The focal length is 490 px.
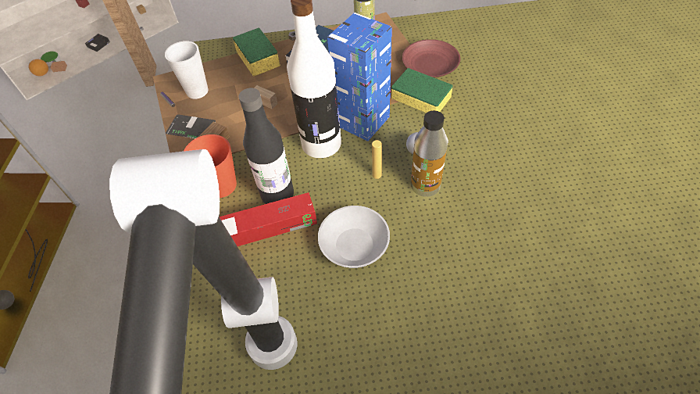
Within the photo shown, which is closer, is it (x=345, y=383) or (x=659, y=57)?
(x=345, y=383)

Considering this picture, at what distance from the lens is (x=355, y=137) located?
941 mm

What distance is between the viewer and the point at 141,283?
30.2 cm

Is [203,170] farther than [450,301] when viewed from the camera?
No

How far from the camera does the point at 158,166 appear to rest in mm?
324

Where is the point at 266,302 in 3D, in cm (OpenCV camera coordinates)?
(-9.6, 12.0, 56.1)

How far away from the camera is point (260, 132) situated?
0.724 m

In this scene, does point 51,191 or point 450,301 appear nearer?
point 450,301

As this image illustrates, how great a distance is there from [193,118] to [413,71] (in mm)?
453

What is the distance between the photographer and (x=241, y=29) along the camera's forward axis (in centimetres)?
262.4

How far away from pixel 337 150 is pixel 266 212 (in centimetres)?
19.9

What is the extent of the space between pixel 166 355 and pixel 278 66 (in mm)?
863

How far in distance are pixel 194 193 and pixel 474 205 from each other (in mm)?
607

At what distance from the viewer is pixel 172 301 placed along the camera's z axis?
30.5cm

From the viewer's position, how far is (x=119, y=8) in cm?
208.0

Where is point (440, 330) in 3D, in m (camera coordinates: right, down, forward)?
(0.131, 0.194, 0.715)

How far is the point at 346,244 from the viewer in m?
0.802
